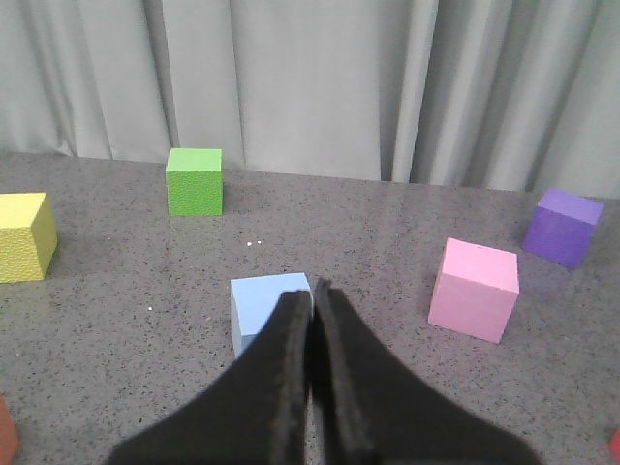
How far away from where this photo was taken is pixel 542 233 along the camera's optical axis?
53.4 centimetres

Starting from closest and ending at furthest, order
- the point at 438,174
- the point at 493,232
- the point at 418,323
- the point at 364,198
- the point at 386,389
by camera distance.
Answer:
the point at 386,389 < the point at 418,323 < the point at 493,232 < the point at 364,198 < the point at 438,174

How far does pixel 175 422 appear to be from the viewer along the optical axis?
6.3 centimetres

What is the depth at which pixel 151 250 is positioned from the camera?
0.499 metres

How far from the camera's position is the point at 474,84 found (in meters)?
0.631

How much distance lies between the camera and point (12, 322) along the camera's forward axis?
399mm

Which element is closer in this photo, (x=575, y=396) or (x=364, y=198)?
(x=575, y=396)

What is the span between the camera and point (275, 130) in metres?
0.660

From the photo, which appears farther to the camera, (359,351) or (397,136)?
(397,136)

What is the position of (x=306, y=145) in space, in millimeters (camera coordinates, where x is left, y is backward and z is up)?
(6, -666, 92)

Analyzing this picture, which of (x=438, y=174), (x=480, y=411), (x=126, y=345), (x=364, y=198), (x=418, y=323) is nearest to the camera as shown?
(x=480, y=411)

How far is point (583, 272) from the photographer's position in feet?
1.724

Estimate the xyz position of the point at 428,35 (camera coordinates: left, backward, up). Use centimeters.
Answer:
(-14.6, -59.0, 21.7)

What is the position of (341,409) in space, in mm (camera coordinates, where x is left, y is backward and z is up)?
(-4, -70, -29)

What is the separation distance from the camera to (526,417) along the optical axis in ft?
1.177

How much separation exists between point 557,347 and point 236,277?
11.82 inches

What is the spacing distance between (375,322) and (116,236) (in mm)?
289

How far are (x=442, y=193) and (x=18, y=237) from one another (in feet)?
1.660

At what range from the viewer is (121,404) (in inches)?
13.43

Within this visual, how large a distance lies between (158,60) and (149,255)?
0.274 metres

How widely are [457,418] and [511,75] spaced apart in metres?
0.665

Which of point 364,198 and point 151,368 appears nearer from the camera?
point 151,368

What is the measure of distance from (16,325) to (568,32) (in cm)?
67.5
